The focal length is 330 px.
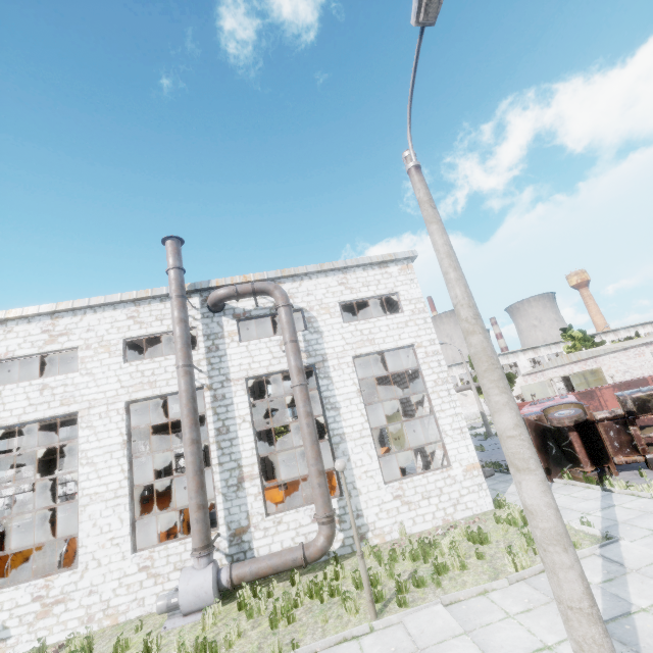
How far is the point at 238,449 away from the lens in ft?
40.3

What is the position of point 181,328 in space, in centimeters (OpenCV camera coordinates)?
(-546, 6, 1226)

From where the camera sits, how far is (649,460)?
40.6ft

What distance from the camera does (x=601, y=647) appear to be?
154 inches

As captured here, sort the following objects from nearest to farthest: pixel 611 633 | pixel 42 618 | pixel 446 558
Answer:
pixel 611 633 < pixel 446 558 < pixel 42 618

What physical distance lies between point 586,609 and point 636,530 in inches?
278

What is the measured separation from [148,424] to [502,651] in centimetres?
1202

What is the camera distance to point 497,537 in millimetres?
10117

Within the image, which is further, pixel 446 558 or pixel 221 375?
pixel 221 375

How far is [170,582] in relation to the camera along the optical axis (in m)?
10.8

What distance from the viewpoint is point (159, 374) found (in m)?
12.8

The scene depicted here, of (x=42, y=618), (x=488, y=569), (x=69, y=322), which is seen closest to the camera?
(x=488, y=569)

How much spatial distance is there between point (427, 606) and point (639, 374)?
2679 cm

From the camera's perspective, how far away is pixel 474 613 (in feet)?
22.5

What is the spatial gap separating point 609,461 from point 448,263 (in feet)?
44.6

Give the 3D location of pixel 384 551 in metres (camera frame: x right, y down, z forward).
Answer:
(1.95, 7.60, 11.03)

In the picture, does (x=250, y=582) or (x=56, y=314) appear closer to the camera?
(x=250, y=582)

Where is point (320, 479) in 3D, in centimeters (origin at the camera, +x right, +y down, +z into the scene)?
(-19, 519, 1112)

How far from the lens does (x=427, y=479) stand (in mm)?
12656

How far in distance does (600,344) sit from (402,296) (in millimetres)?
39934

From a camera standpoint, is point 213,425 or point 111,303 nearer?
point 213,425

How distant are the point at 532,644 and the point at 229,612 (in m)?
7.80

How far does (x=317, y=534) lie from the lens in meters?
10.8
